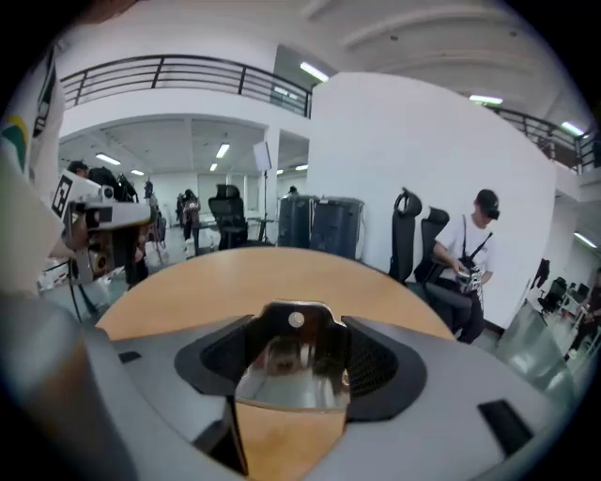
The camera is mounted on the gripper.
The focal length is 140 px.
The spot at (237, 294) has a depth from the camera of 1.3 ft.
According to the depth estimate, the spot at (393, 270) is 2.7 ft from the camera.
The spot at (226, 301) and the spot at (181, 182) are 25.5 ft apart.
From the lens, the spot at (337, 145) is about 7.5 ft away.
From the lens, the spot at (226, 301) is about 1.2 ft away.
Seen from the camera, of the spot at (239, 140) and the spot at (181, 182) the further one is the spot at (181, 182).
